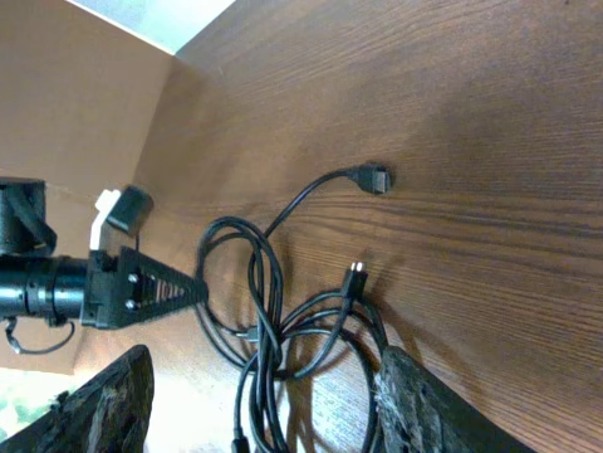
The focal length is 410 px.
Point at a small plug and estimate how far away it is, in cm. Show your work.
Pixel: (353, 282)
Edge pixels: (350, 297), (359, 262)
Size in pixels = √((359 - 350)² + (297 - 262)²) = 36 px
Real size ≈ 2.8 cm
Depth = focal length · real size / size in pixels = 410 · 2.8 / 36 = 31.9 cm
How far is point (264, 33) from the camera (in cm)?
58.5
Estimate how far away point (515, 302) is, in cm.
20.8
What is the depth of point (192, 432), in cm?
42.7
